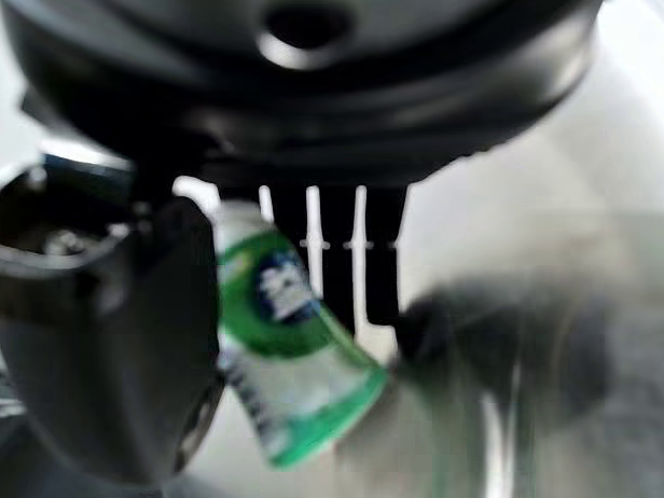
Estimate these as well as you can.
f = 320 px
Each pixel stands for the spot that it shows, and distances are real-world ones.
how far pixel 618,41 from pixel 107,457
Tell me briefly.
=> About 27cm apart.
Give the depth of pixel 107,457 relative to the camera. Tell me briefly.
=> 8cm or so.
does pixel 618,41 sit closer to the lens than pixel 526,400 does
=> No.
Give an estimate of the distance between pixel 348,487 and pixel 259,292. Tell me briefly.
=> Roughly 12cm.
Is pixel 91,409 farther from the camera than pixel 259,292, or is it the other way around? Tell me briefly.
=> That's pixel 259,292.
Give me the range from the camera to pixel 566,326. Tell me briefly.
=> Around 15cm.
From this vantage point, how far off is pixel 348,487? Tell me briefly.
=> The depth is 15cm.
